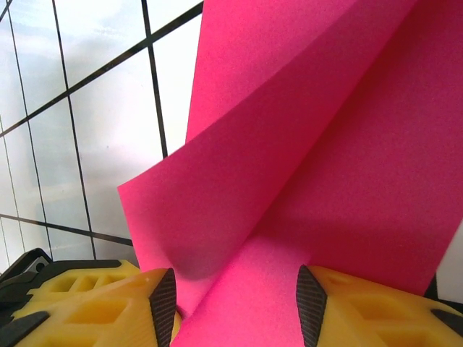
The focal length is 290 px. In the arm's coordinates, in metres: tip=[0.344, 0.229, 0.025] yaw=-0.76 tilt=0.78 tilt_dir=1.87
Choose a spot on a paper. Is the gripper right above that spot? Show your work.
Paper: at (320, 157)
Going straight down, the gripper lands at: (258, 269)
Error right in the picture ≈ 0.024 m
Error up in the picture ≈ 0.040 m
Picture right, in the arm's axes = (cos(yaw), sin(yaw)) = (cos(-0.76), sin(-0.76)) = (0.725, -0.689)
Picture up, in the arm's axes = (-sin(yaw), cos(yaw)) = (0.689, 0.725)
Move = error right · picture right + error up · picture up = 0.024 · (0.725, -0.689) + 0.040 · (0.689, 0.725) = (0.045, 0.012) m
Target = tip + move = (0.344, 0.229) + (0.045, 0.012) = (0.389, 0.241) m
Distance to move = √(0.045² + 0.012²) = 0.047 m
Lined up (within 0.02 m)? 0.047 ≥ 0.02, so no
